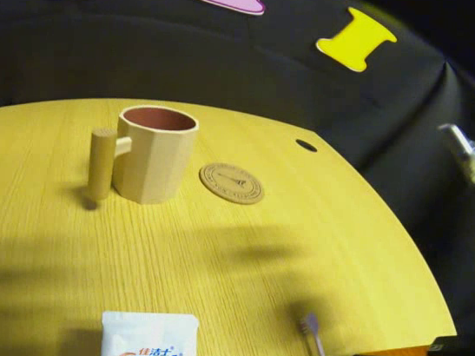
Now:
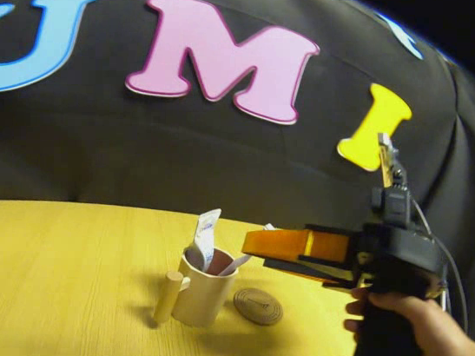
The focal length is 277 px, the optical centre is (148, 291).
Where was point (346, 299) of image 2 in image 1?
[341, 183]
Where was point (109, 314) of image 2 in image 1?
[36, 202]
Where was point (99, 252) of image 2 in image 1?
[30, 143]
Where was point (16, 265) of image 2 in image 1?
out of view
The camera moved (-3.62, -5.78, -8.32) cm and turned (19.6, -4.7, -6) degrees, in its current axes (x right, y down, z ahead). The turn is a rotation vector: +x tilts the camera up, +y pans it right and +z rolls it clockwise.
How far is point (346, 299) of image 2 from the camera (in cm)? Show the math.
In image 1: (341, 183)
Lens distortion: too large to triangulate
Depth: about 51.0 cm
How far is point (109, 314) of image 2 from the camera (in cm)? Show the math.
In image 1: (36, 202)
Lens distortion: too large to triangulate
Depth: about 38.0 cm
